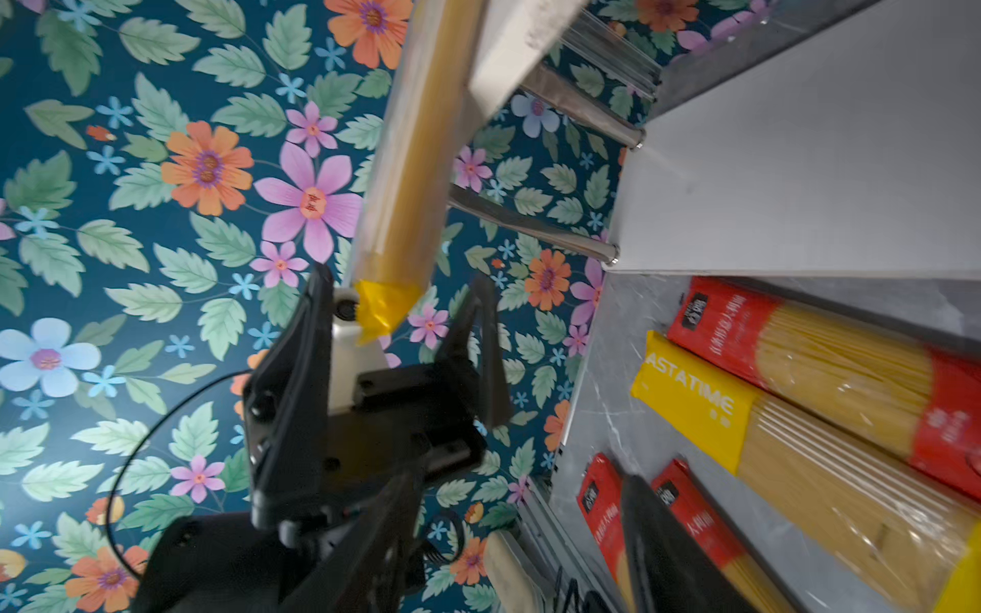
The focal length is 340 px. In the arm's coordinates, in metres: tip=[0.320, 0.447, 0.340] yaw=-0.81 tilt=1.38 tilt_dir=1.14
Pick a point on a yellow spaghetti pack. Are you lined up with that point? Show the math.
Yellow spaghetti pack: at (894, 524)
Spot straight below the gripper: (932, 532)
Error right in the image: about -0.026 m
Error up in the image: about 0.007 m
Image right, in the arm's axes = (cos(yaw), sin(yaw)) = (cos(-0.81), sin(-0.81)) = (0.689, -0.724)
Image up, in the arm's axes = (-sin(yaw), cos(yaw)) = (0.724, 0.689)
Move = error right * image right + error up * image up = -0.026 * (0.689, -0.724) + 0.007 * (0.724, 0.689) = (-0.013, 0.024) m
Goal = tip + move = (0.320, 0.447) + (-0.013, 0.024) = (0.307, 0.471) m
Length of the move = sqrt((-0.013)^2 + 0.024^2) = 0.027 m
Lined up (within 0.02 m)? 0.027 >= 0.02, so no
